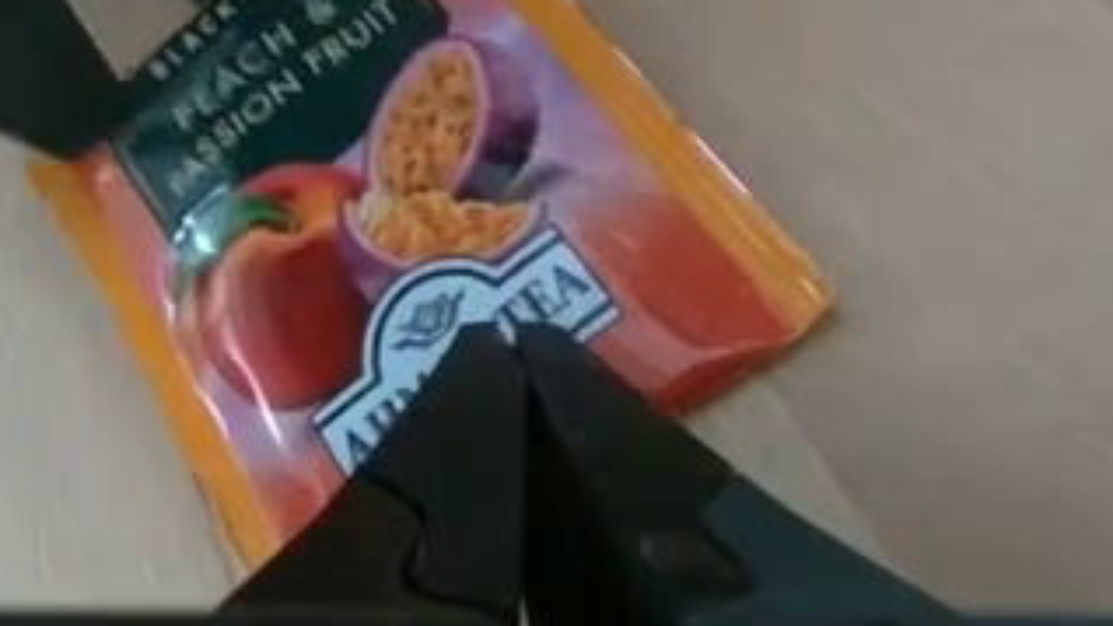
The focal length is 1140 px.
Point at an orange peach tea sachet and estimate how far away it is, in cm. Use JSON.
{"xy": [404, 169], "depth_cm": 12.3}
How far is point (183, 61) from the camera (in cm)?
14.0
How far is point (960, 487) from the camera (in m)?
0.096
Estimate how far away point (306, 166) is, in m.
0.128
